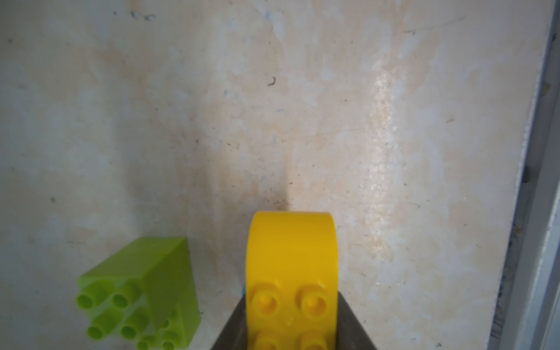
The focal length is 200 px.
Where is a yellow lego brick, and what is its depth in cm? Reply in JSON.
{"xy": [292, 254], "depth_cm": 6.6}
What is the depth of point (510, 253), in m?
0.12
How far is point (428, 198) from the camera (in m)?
0.12
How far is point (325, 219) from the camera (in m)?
0.07
